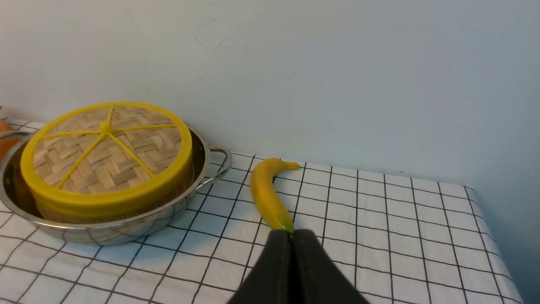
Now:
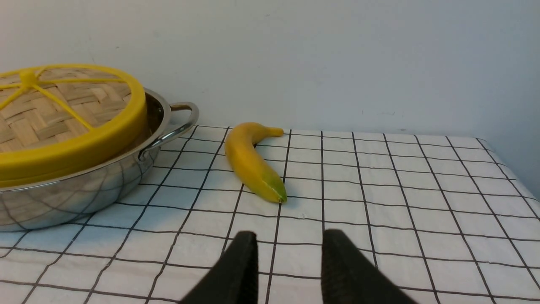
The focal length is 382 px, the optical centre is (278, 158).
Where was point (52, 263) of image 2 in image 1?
[122, 275]
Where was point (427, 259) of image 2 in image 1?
[394, 300]
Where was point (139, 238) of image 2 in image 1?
[182, 259]
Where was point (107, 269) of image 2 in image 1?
[160, 284]
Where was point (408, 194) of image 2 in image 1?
[392, 239]
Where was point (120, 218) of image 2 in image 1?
[168, 239]
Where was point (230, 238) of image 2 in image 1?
[249, 266]
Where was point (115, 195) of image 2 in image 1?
[166, 222]
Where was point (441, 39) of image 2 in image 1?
[440, 107]
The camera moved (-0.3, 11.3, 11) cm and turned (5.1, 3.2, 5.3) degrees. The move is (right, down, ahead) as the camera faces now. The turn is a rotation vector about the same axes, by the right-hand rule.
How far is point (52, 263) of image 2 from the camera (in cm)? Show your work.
Same point in image 1: (122, 275)
Lens distortion: small
Without the rotation = (122, 275) rotated by (-5.1, -3.2, -5.3) degrees = (105, 333)
Shift in y = 333 - 263 = 70 px
Pixels from centre = 333 - 158 = 175 px
Depth = (focal length * move down - pixels from centre * move ahead) / shift = (382 * 11.3 - 175 * 11) / 70 = (4316.6 - 1925) / 70 = 2391.6 / 70 = 34.2 cm
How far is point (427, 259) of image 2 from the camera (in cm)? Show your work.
Same point in image 1: (394, 300)
Lens distortion: small
Without the rotation = (394, 300) rotated by (-5.1, -3.2, -5.3) degrees = (389, 327)
Shift in y = 327 - 259 = 68 px
Pixels from centre = 327 - 158 = 169 px
Depth = (focal length * move down - pixels from centre * move ahead) / shift = (382 * 11.3 - 169 * 11) / 68 = (4316.6 - 1859) / 68 = 2457.6 / 68 = 36.1 cm
